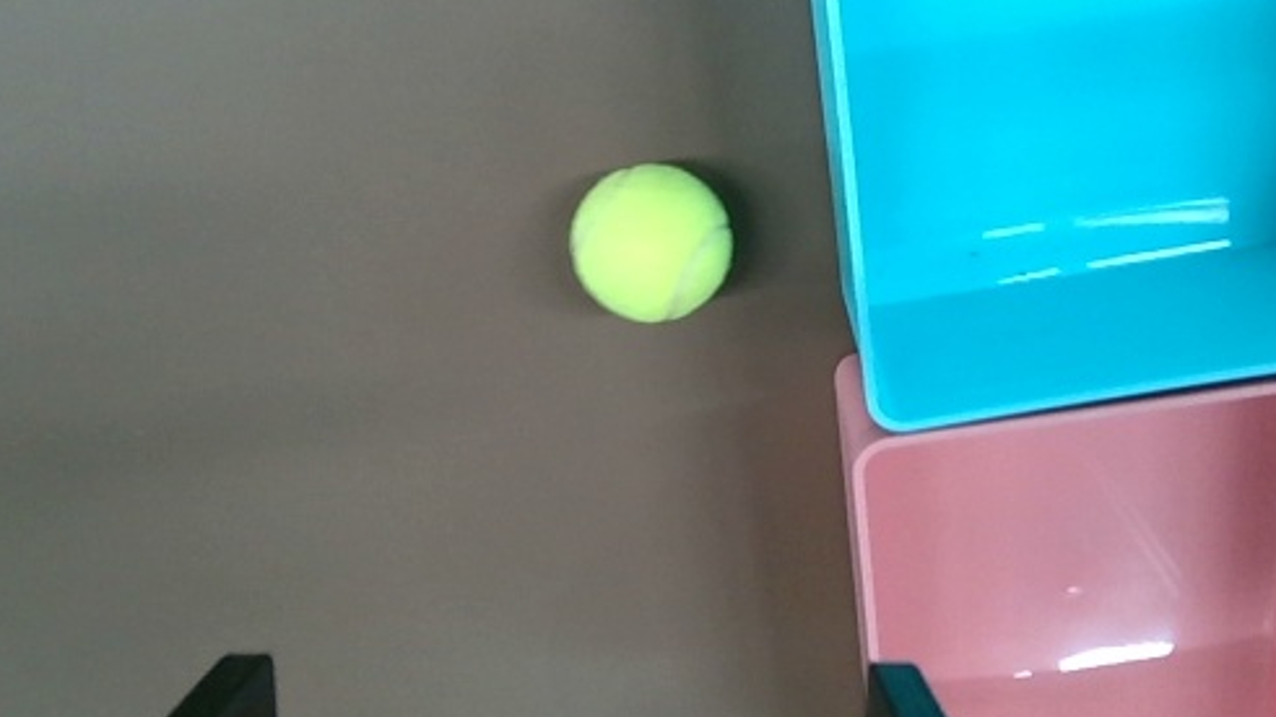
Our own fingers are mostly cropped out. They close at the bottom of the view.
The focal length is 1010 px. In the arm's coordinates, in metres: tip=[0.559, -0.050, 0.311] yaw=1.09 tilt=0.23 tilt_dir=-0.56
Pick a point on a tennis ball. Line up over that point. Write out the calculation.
Tennis ball: pixel (648, 229)
Where the gripper would land: (622, 243)
Gap right in the picture ≈ 0.011 m
Gap up in the picture ≈ 0.006 m
Picture right, in the arm's axes = (cos(yaw), sin(yaw)) = (cos(1.09), sin(1.09)) = (0.462, 0.887)
Picture up, in the arm's axes = (-sin(yaw), cos(yaw)) = (-0.887, 0.462)
Move = gap right × picture right + gap up × picture up = 0.011 × (0.462, 0.887) + 0.006 × (-0.887, 0.462) = (0.000, 0.013) m
New position = tip + move = (0.559, -0.050) + (0.000, 0.013) = (0.559, -0.037) m
Distance to move = √(0.000² + 0.013²) = 0.013 m
Already lined up (within 0.02 m)? 0.013 < 0.02, so yes
